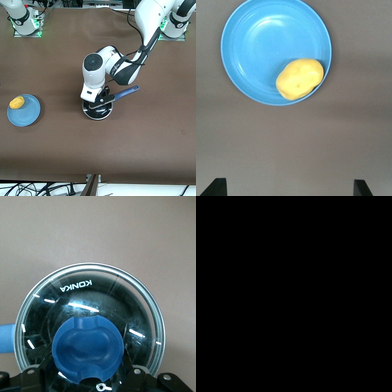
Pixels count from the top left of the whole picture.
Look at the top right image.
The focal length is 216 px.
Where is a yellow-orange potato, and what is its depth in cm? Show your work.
Pixel: (299, 78)
Edges: (282, 95), (317, 60)
Apparent size = √((317 − 282)² + (95 − 60)²) = 49 px
Real size ≈ 9.1 cm
Depth = focal length × real size / apparent size = 216 × 9.1 / 49 = 40.1 cm
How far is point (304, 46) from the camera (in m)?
0.40
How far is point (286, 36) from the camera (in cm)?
39.7
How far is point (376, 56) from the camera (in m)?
0.41
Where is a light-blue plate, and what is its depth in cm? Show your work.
Pixel: (261, 43)
Edges: (220, 49), (331, 49)
Apparent size = 331 − 220 = 111 px
Real size ≈ 20.2 cm
Depth = focal length × real size / apparent size = 216 × 20.2 / 111 = 39.3 cm
